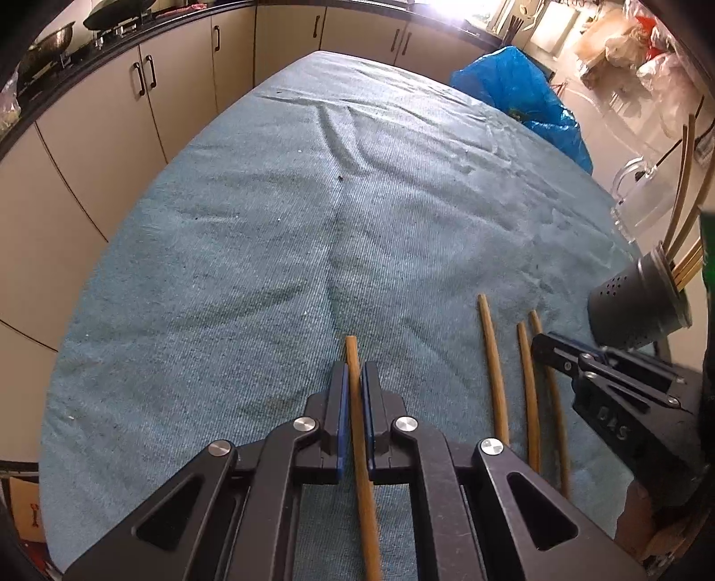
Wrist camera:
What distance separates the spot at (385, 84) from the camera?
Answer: Approximately 28 cm.
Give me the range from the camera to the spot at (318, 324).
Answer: Estimated at 14 cm.
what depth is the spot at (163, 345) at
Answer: Its depth is about 11 cm.
